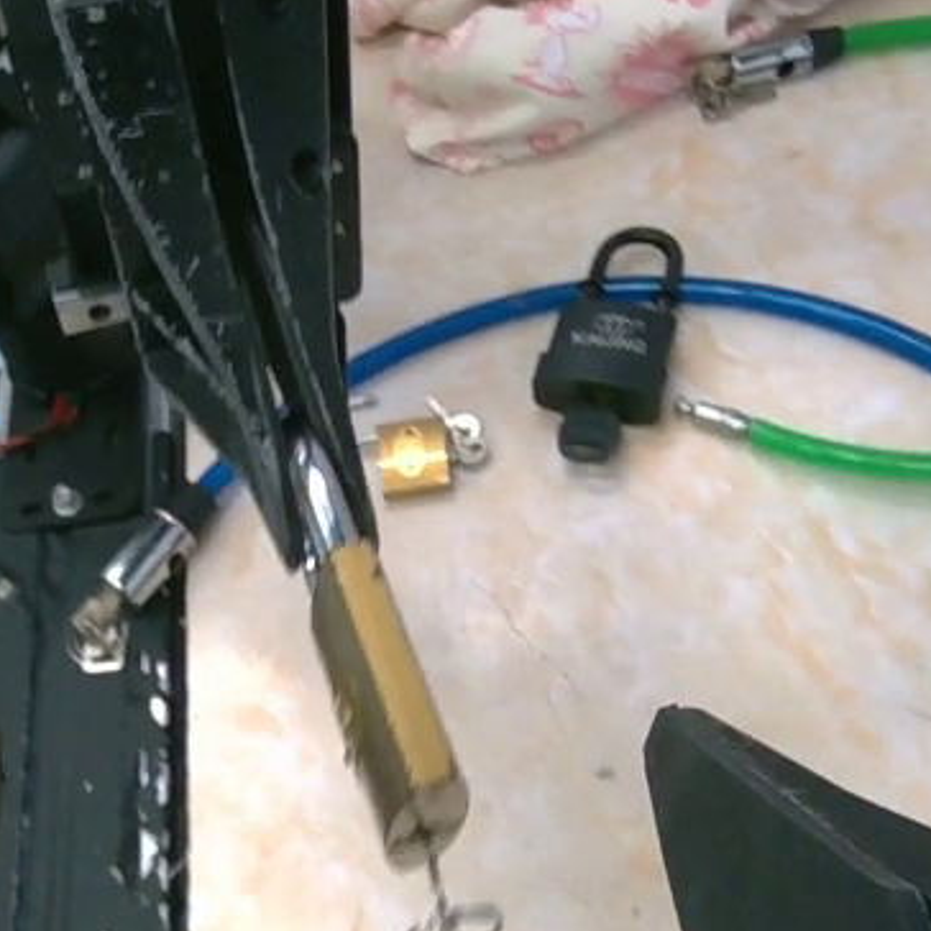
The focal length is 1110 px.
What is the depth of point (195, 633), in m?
0.483
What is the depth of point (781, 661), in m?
0.428
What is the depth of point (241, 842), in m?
0.434
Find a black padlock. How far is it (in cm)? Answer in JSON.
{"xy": [607, 356], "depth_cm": 47.6}
